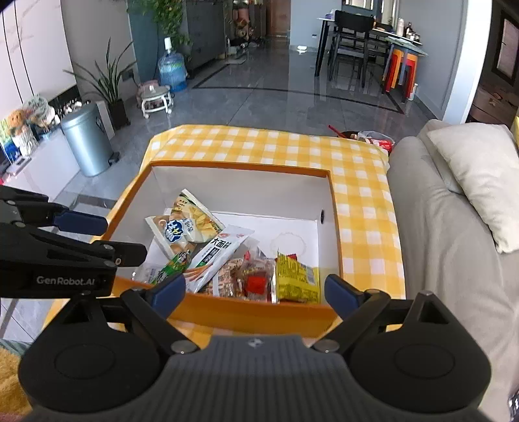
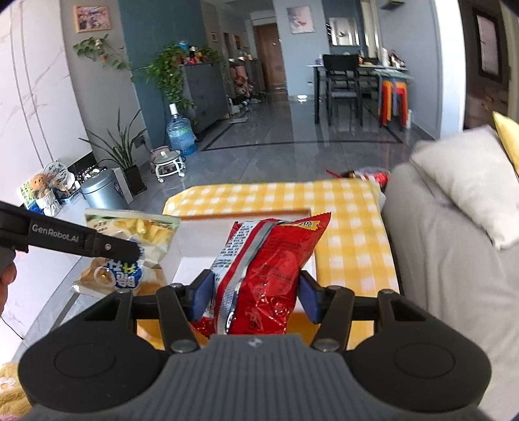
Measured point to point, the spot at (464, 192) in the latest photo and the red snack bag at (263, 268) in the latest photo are 25 inches apart.
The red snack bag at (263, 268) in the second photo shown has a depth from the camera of 5 inches.
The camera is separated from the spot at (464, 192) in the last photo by 18 inches.
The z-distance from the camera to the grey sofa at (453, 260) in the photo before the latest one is 16 inches.
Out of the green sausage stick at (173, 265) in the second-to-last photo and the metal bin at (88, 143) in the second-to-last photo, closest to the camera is the green sausage stick.
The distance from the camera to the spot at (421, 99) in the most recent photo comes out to 75 inches.
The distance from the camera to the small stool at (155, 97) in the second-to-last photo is 64 inches.
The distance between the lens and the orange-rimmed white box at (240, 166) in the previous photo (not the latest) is 14 inches.
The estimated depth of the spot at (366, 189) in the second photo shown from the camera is 26 inches.
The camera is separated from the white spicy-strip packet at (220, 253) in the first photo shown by 13 inches.
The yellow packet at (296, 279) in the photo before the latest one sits 12 inches from the camera.
